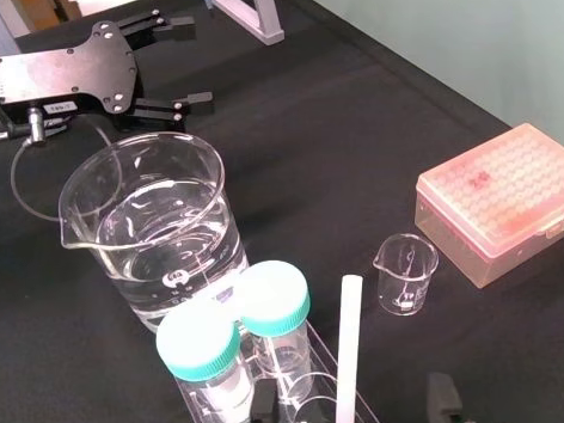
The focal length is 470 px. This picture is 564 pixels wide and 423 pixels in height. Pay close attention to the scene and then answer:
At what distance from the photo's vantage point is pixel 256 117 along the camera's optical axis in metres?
0.511

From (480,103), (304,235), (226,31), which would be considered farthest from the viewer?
(480,103)

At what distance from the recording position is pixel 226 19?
66.6cm

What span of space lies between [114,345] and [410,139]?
31.9 cm

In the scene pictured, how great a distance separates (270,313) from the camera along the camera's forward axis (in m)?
0.206

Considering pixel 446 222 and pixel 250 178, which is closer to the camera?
pixel 446 222

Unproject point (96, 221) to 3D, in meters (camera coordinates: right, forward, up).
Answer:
(-0.112, 0.297, -0.006)

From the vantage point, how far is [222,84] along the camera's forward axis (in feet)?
1.847

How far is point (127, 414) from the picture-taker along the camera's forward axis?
1.013 feet

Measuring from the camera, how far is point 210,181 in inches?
12.34

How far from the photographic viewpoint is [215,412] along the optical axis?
239 mm

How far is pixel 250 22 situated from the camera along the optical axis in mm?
630

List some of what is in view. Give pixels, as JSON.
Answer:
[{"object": "stirring rod", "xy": [348, 378]}]

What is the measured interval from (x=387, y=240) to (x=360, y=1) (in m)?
0.880

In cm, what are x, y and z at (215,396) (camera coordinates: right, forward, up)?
(-3.1, 22.2, -8.7)

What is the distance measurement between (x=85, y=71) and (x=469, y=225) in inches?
11.78

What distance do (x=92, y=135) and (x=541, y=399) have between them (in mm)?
481

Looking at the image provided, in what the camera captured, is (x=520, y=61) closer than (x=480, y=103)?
Yes
